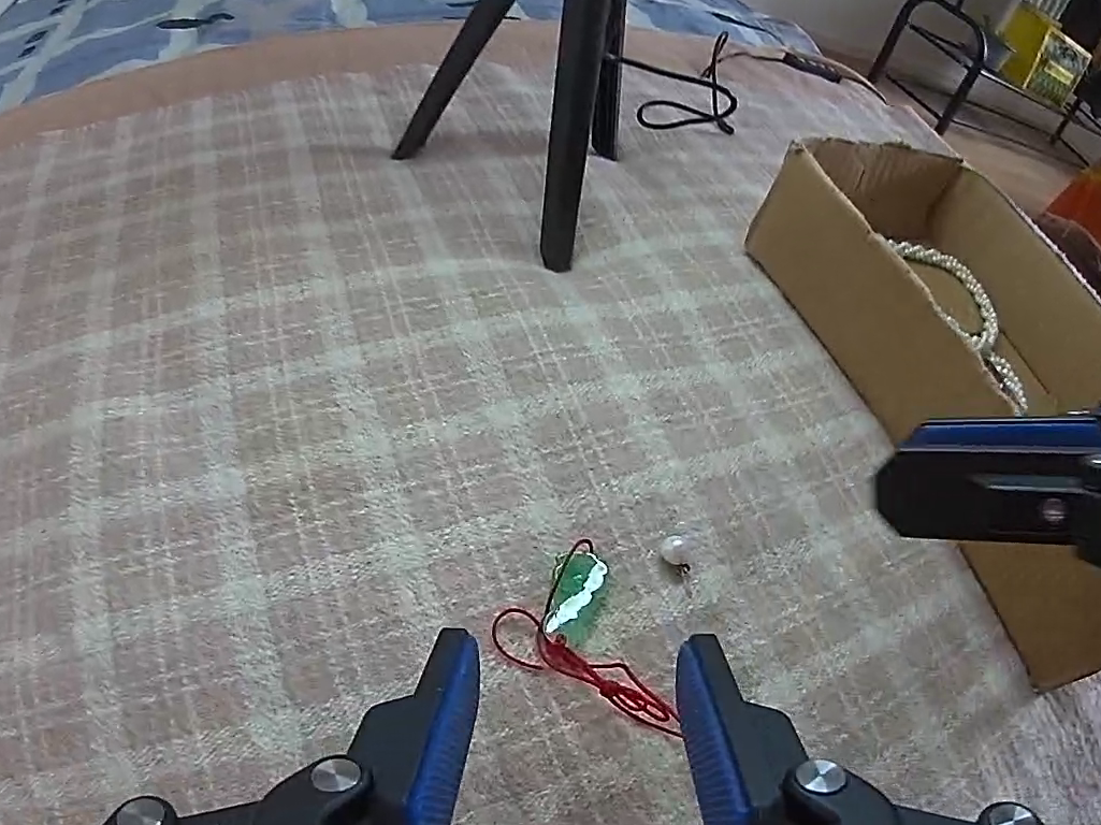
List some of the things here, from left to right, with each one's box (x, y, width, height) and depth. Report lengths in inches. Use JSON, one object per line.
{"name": "green pendant", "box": [544, 551, 65, 98], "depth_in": 7.5}
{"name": "yellow box", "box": [998, 3, 93, 104], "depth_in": 55.2}

